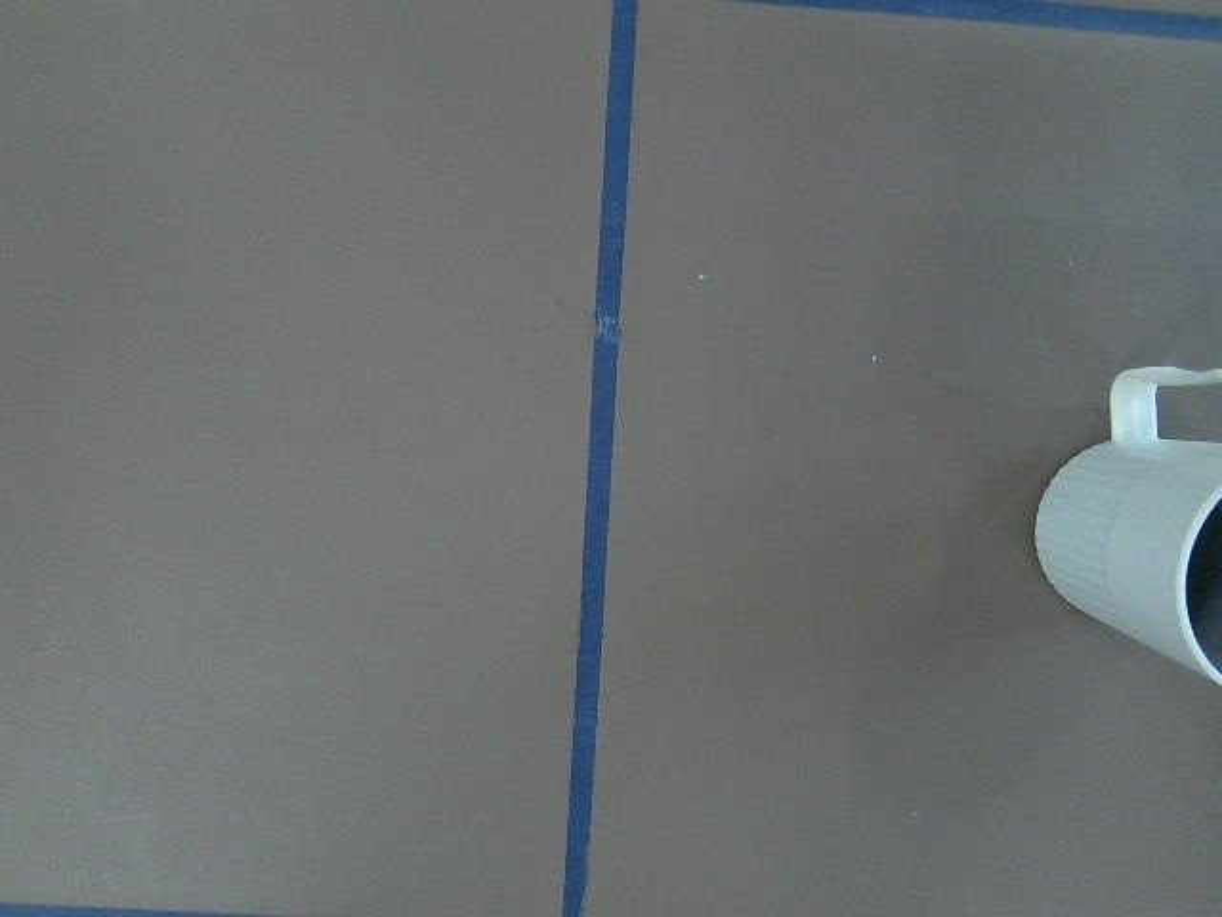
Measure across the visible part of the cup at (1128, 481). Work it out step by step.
True size ~ 10.4 cm
Opposite edges: (1128, 371), (1128, 635)
Apparent size = 635 - 371 = 264 px
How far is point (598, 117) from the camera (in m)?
0.349
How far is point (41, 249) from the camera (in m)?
0.346
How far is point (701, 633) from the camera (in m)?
0.370
